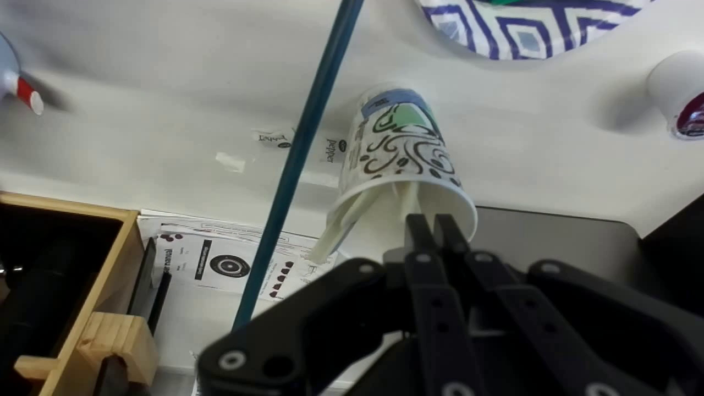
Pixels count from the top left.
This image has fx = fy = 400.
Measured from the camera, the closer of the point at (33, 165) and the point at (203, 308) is the point at (33, 165).
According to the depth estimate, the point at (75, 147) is 34.0 cm from the camera.
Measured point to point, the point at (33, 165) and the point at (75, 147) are 5.3 cm apart.
